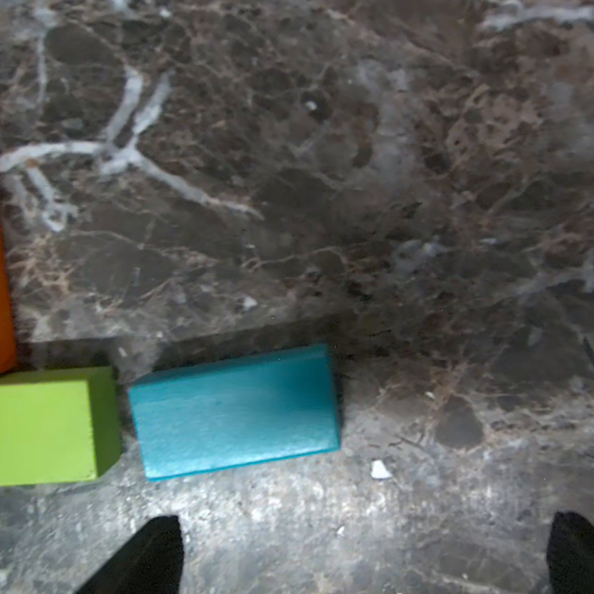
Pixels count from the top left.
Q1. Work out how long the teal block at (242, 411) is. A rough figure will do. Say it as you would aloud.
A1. Six centimetres

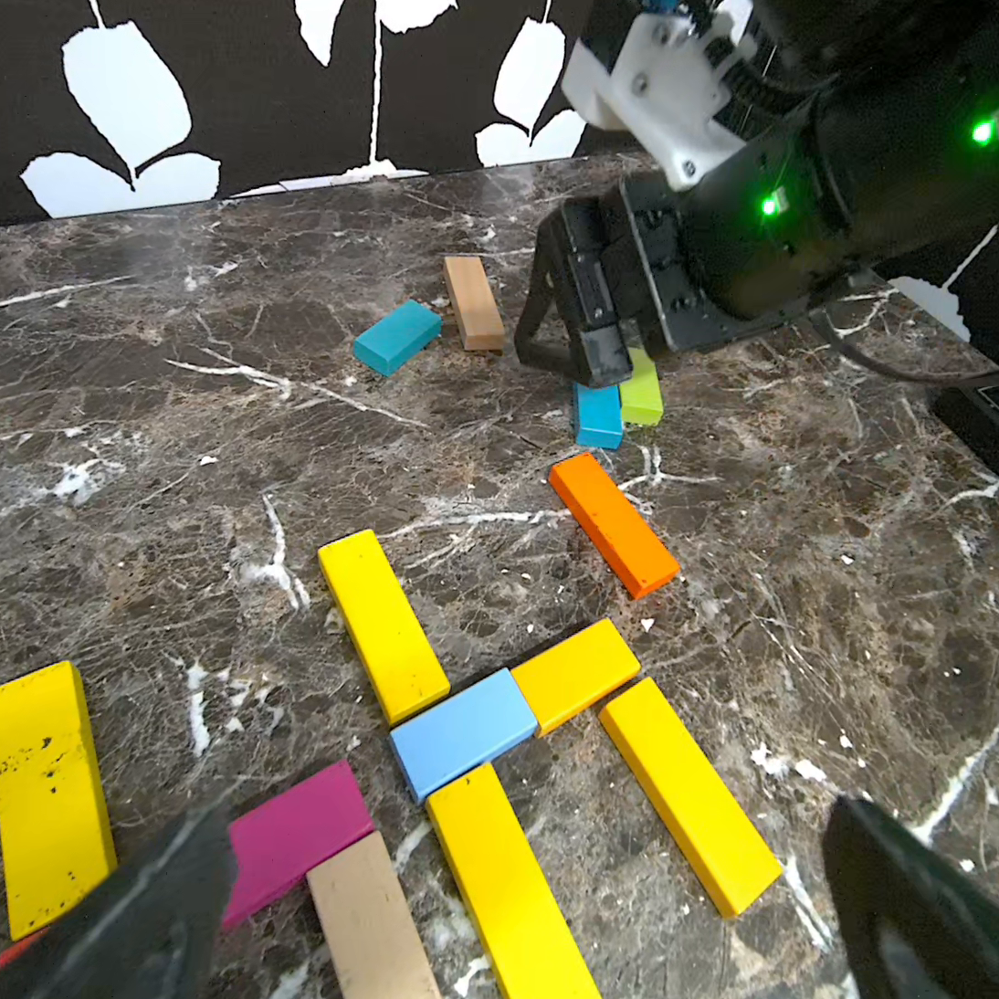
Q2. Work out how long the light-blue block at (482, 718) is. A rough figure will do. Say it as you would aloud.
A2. Six centimetres

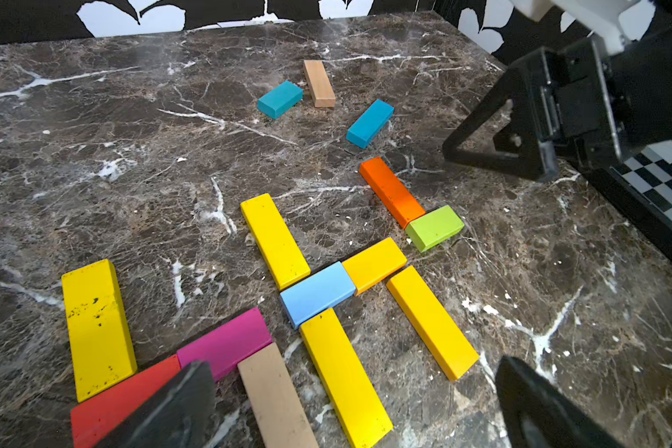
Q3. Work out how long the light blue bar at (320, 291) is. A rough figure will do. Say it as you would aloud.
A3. Six centimetres

